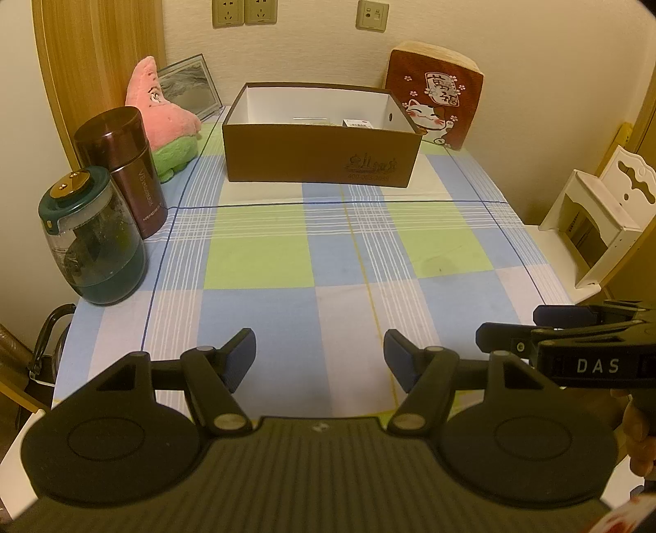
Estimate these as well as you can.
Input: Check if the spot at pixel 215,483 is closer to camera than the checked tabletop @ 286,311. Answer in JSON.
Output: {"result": true}
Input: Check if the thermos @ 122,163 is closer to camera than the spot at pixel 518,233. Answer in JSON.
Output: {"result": true}
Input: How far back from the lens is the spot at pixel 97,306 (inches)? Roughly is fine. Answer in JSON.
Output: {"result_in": 13}
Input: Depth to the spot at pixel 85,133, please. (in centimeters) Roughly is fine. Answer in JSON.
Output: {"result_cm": 30}
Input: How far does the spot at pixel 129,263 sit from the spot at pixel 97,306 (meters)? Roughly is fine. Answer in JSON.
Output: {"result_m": 0.09}
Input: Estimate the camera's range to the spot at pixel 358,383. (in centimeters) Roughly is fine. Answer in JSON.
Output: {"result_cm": 31}
